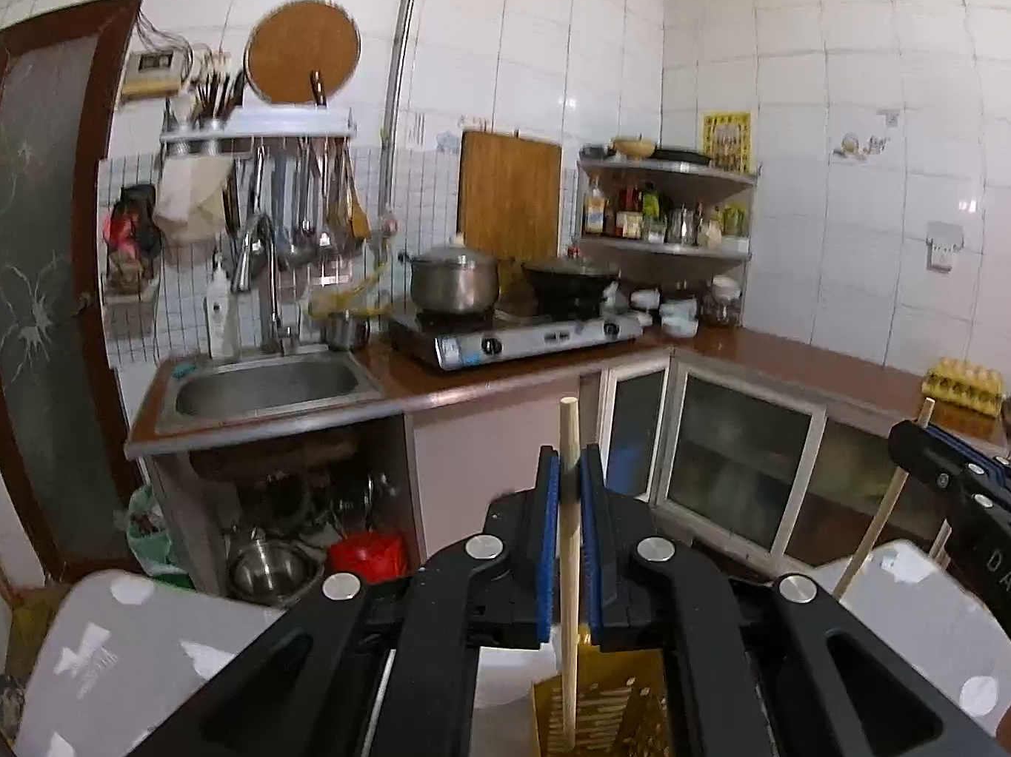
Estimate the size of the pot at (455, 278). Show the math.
Physical size: about 24.4 cm
Edges: (410, 290), (497, 268)
Apparent size = sqrt((497 - 410)^2 + (290 - 268)^2) = 90 px
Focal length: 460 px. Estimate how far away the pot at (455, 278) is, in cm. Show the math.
Depth = focal length * physical size / apparent size = 460 * 24.4 / 90 = 124.7 cm
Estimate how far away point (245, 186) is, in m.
0.979
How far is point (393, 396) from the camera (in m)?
0.905
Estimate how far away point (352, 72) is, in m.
1.100
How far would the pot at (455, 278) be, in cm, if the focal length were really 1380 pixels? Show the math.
Depth = focal length * physical size / apparent size = 1380 * 24.4 / 90 = 374.1 cm
